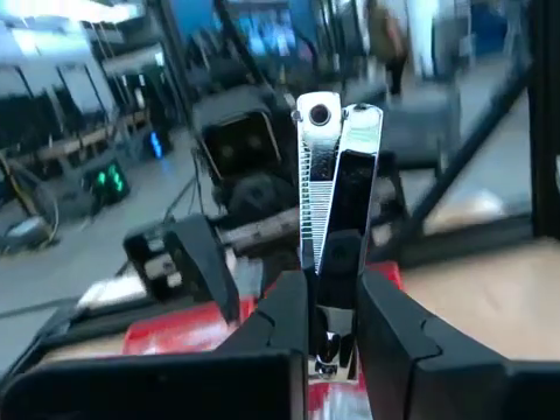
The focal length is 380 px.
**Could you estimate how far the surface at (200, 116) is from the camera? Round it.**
24 centimeters

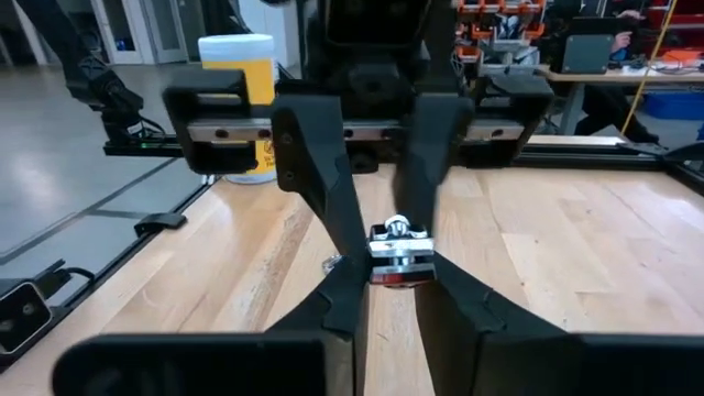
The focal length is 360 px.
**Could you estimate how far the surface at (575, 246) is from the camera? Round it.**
40 centimeters

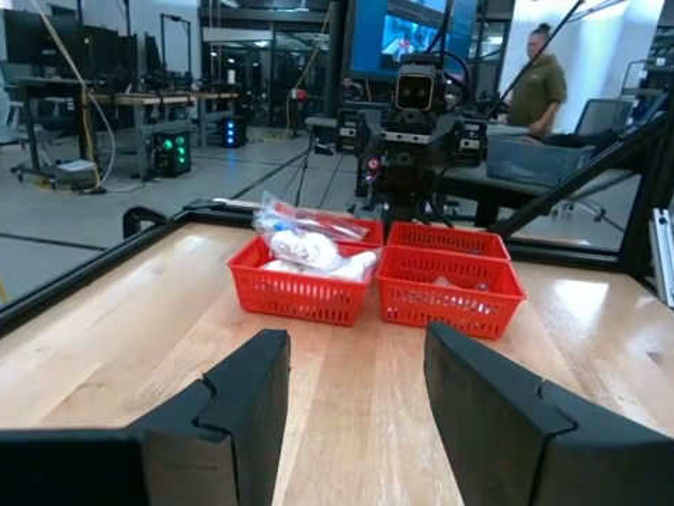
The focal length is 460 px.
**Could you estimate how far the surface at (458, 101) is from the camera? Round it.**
62 centimeters

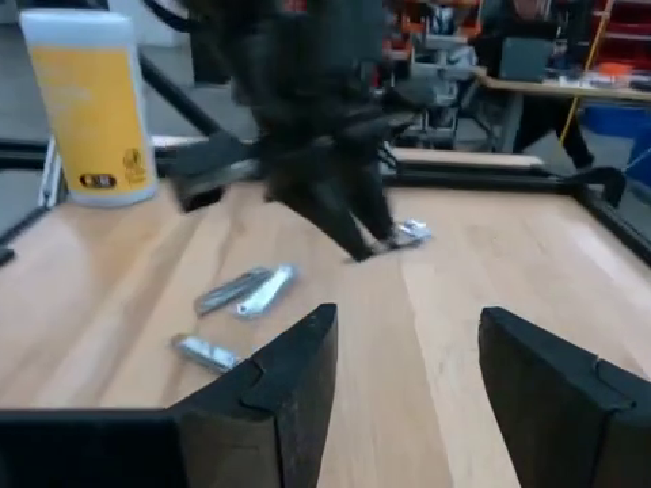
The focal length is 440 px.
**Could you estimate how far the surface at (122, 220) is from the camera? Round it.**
54 centimeters

